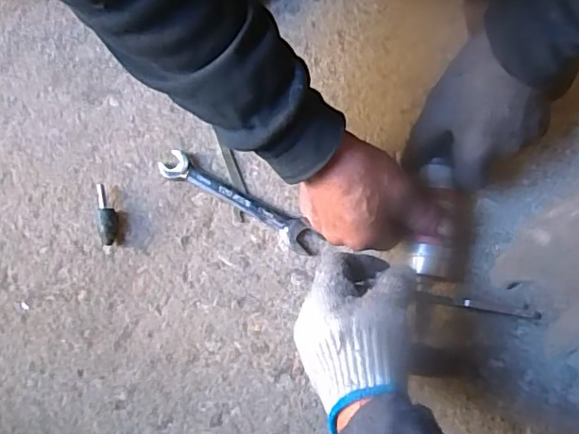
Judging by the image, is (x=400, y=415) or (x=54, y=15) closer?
(x=400, y=415)

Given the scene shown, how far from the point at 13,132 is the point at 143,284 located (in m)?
0.198

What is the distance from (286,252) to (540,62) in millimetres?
261

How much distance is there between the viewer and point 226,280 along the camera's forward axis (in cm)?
50.9

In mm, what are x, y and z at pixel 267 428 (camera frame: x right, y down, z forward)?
(-19, 183, 480)

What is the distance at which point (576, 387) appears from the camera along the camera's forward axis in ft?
1.586

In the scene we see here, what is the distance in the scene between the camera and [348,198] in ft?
1.384

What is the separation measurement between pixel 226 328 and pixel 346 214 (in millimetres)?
159

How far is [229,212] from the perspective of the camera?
1.710 feet

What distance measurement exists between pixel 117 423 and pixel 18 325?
126 millimetres

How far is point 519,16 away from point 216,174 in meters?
0.288

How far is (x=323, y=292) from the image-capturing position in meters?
0.400

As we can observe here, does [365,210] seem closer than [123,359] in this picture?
Yes

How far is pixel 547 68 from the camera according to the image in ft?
1.320

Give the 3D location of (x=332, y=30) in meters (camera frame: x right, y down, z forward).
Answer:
(0.044, -0.187, 0.555)

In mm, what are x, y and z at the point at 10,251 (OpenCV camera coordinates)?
(-258, 32, 519)

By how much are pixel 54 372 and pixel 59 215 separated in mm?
142

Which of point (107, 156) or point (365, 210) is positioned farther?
point (107, 156)

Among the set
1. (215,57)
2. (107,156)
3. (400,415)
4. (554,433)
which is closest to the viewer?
(400,415)

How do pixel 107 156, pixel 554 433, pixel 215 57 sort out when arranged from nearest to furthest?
pixel 215 57 < pixel 554 433 < pixel 107 156

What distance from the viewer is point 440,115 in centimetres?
46.3

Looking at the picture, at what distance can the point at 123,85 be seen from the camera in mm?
550

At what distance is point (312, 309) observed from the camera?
0.407 m
